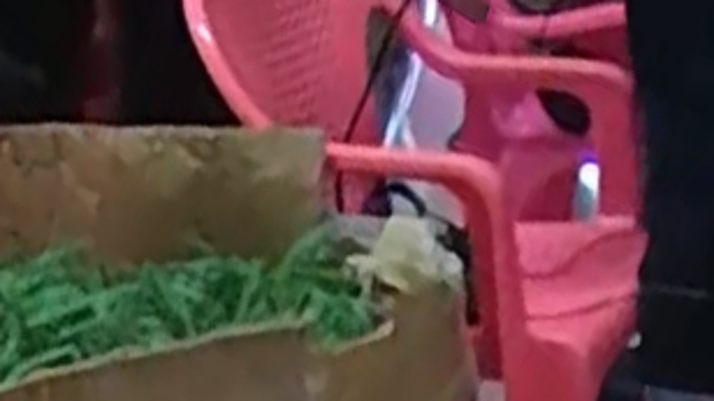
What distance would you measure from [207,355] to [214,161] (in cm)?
51.1

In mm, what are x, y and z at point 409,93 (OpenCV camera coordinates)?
(85, -173, 2579)

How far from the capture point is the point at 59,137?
1.504 m

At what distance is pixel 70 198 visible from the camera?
4.971 ft

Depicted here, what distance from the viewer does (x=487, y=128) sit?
89.27 inches

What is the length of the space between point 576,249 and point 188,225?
0.435 meters

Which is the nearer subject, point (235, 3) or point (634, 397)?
point (235, 3)

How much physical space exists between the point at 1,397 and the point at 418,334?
314 mm

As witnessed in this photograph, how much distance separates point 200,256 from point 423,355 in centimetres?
31.8

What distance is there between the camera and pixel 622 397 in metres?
1.937

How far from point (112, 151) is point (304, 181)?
232 millimetres

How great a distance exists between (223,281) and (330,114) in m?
0.396

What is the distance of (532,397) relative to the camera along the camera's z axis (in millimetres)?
1432

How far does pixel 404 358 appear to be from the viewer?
40.21 inches

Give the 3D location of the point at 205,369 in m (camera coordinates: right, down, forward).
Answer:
(-0.085, 0.095, 0.881)

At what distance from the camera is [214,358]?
878 mm

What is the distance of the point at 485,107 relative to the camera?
226.6cm

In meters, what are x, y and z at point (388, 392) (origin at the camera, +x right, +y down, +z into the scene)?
(0.020, 0.123, 1.007)

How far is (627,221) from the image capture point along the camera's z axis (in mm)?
1616
